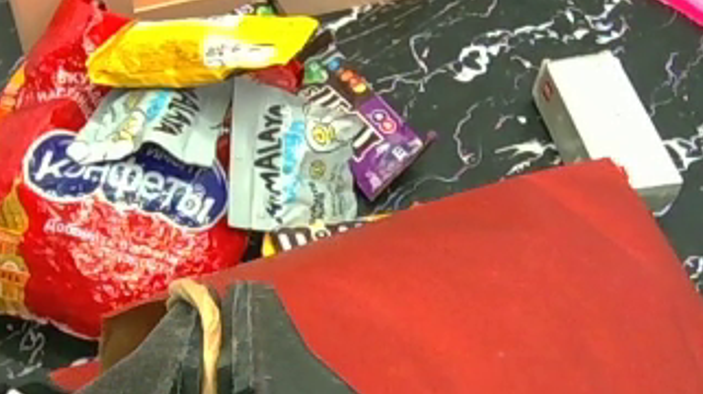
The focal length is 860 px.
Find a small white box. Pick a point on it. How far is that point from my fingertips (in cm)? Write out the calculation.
Where the fingertips would meet: at (223, 298), depth ≈ 14.9 cm
Small white box: at (588, 103), depth ≈ 58.5 cm
Ahead = object depth - fingertip depth = 58.5 - 14.9 = 43.6 cm
Right of the fingertips ≈ 22.4 cm
Down from the fingertips ≈ -8.3 cm
Distance = sqrt(ahead^2 + right^2 + down^2) = sqrt(43.6^2 + 22.4^2 + (-8.3)^2) = 49.7 cm
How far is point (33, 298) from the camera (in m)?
0.480
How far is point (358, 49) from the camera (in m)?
0.652
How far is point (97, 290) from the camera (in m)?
0.467
